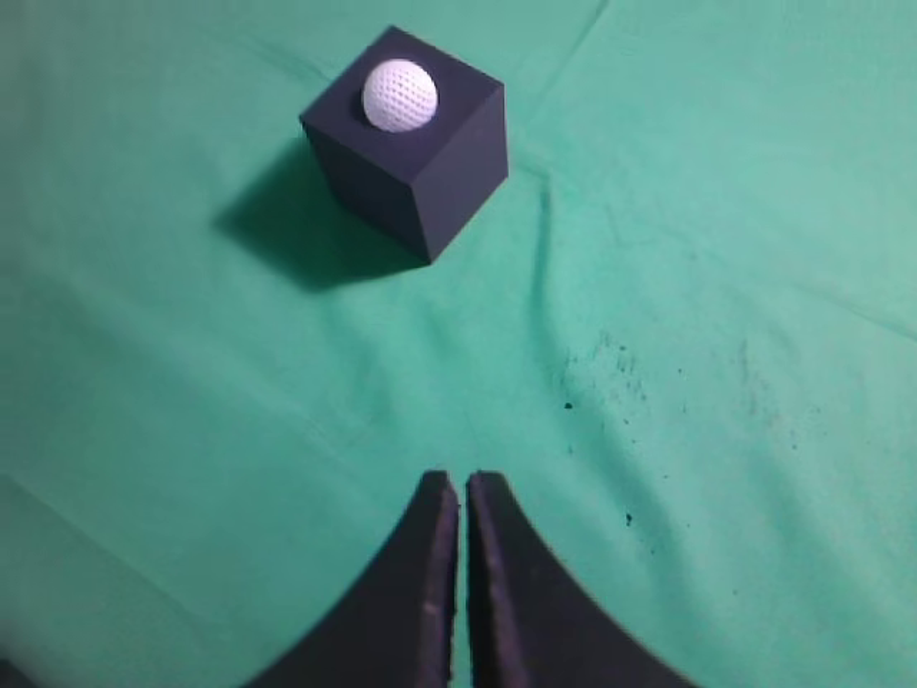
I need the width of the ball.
1.6 inches.
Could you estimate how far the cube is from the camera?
14.2 inches.
